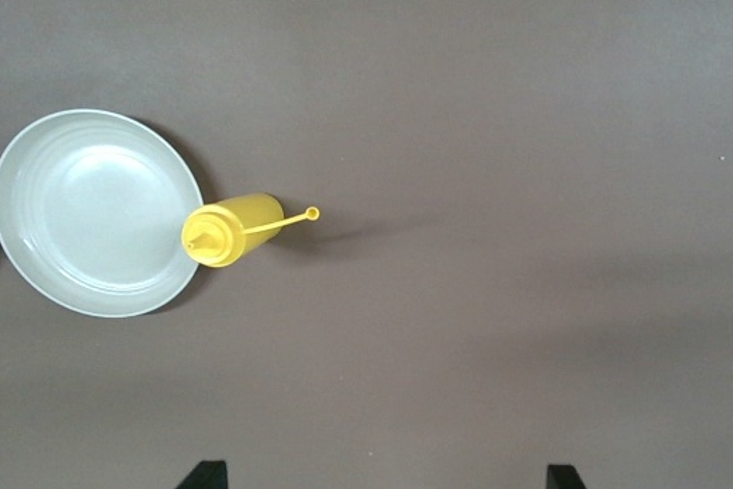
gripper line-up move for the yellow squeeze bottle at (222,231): 13.7 centimetres to the left, then 6.7 centimetres up
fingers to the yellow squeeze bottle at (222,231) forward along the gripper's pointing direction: 24.4 centimetres
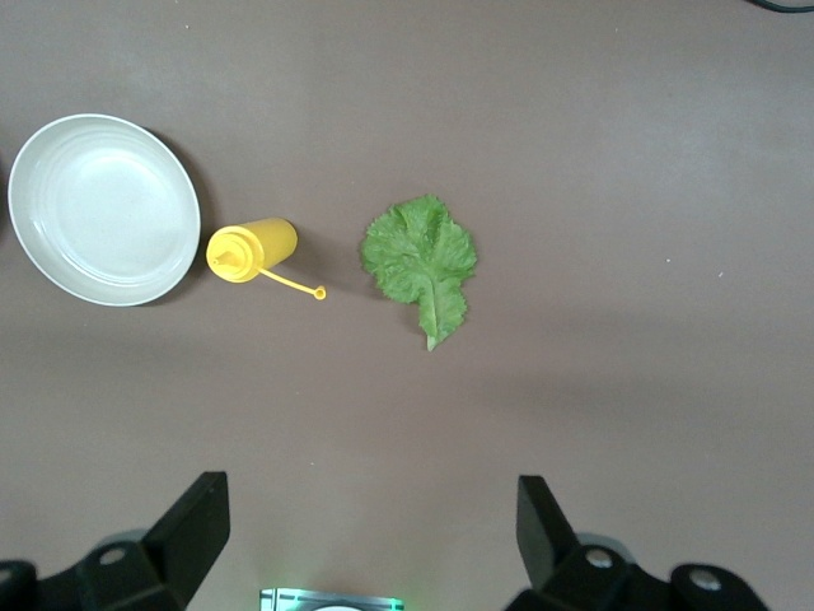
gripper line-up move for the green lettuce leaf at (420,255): 2.5 centimetres to the right, then 7.3 centimetres up
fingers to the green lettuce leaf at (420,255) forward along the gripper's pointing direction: 37.8 centimetres
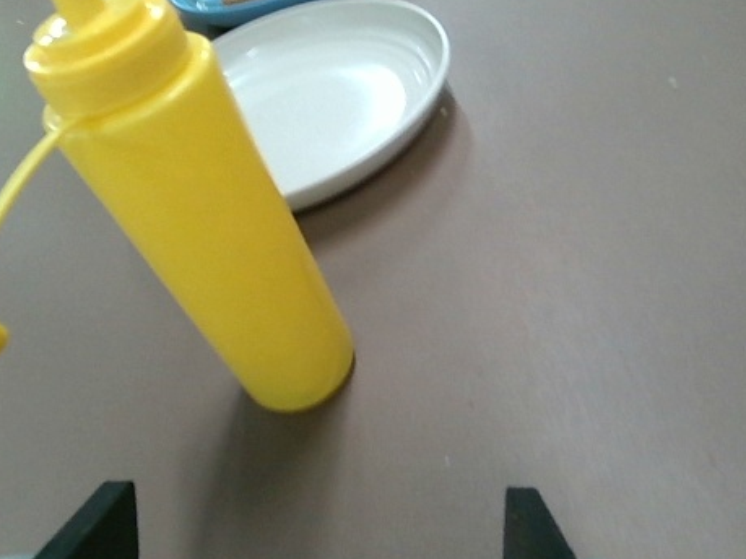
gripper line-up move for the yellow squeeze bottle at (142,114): 4.2 centimetres to the left, then 9.8 centimetres up
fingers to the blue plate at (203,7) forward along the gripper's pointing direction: 36.6 centimetres
